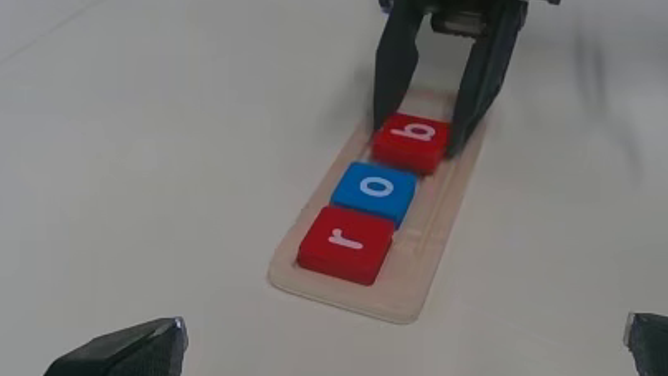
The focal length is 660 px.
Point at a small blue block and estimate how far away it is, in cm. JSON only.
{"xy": [377, 191], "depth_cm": 27.7}
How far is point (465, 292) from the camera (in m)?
0.247
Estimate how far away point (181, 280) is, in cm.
24.1
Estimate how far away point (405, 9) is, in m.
0.315
